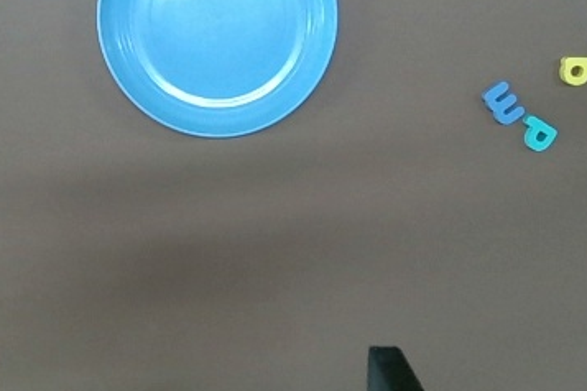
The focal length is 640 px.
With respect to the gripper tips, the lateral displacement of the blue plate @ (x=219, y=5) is 0.3 in right.
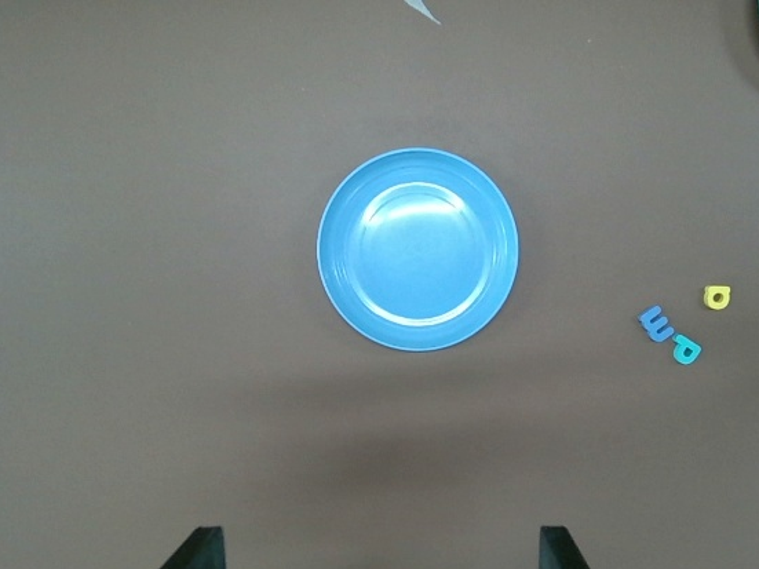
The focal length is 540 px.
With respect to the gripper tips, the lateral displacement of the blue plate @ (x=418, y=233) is 0.4 in right.
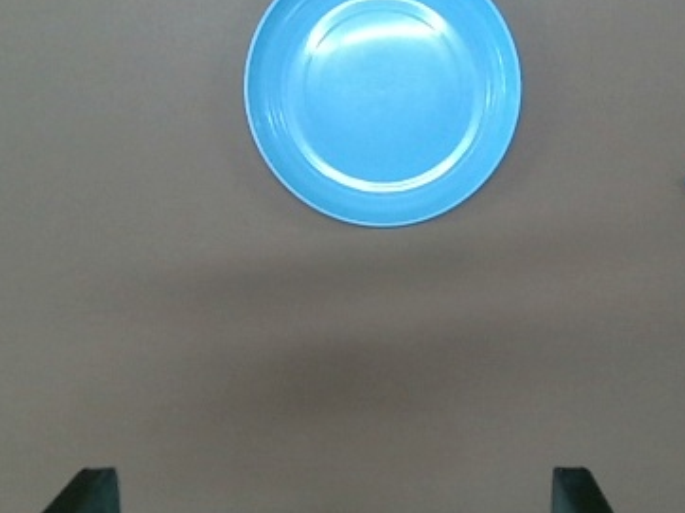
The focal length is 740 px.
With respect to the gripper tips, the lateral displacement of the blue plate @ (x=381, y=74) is 0.3 in right.
